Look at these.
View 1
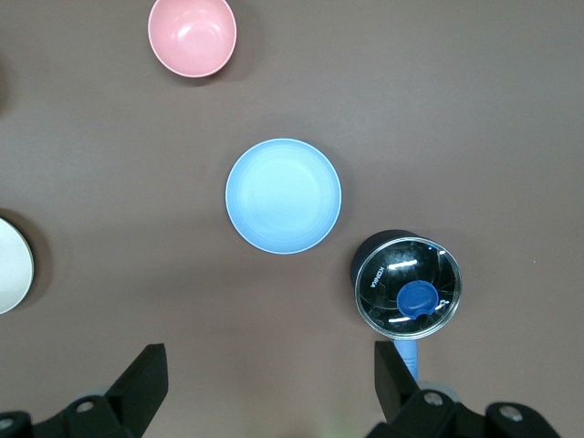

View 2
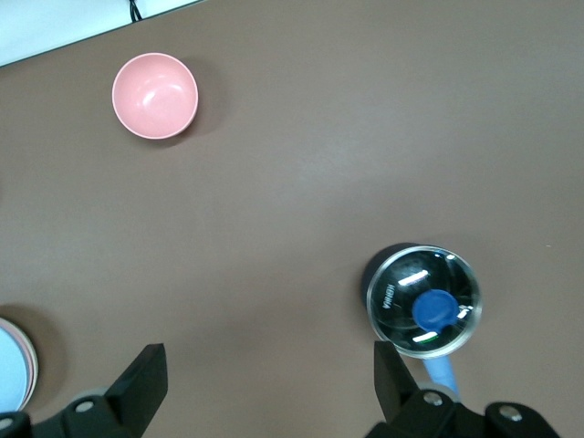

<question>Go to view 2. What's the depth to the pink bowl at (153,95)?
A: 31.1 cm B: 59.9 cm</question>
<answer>B</answer>
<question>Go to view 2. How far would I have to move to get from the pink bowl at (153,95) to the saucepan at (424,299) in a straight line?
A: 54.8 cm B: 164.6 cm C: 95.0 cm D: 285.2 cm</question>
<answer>A</answer>
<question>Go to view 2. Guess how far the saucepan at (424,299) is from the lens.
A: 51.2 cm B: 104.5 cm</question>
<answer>A</answer>
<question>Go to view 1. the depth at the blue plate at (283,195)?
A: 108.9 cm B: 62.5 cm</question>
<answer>B</answer>
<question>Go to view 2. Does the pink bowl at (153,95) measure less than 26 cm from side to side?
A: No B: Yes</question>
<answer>B</answer>
